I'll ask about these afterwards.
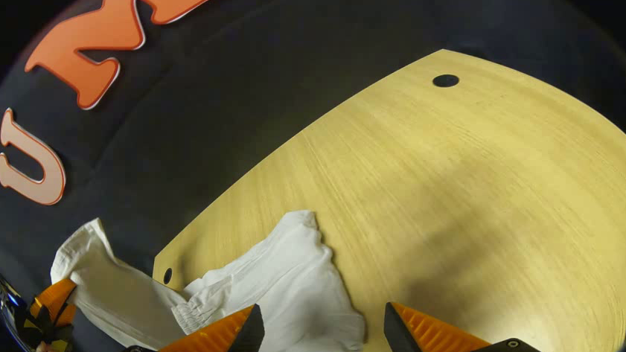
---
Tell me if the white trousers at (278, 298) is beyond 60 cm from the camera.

No.

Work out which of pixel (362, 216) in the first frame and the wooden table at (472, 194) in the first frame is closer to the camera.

wooden table at (472, 194) in the first frame

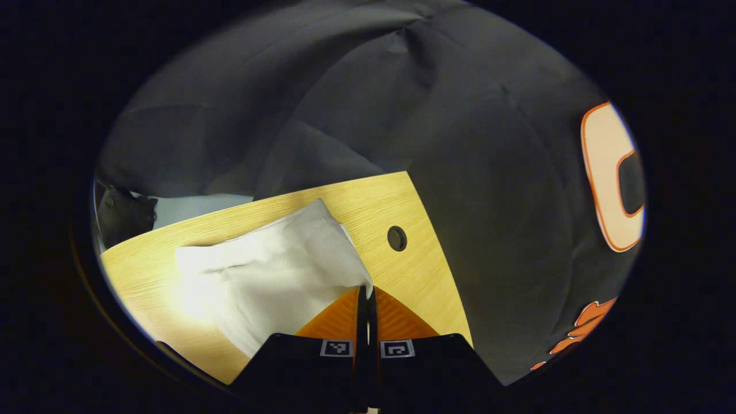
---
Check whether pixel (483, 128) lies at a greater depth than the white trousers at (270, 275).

Yes.

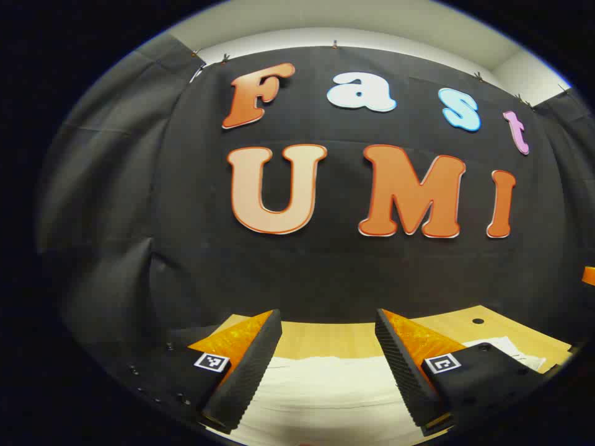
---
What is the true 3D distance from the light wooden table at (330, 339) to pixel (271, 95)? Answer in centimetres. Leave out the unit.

97.5

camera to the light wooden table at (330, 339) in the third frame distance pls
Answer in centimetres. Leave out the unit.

49.0

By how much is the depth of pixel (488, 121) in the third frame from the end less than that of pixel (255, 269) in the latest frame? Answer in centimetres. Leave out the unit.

36.7

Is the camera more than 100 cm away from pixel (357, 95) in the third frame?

No.

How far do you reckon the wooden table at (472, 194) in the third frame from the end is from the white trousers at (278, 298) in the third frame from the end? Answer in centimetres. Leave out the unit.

26.6

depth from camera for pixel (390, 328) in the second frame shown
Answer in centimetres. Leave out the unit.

8.2

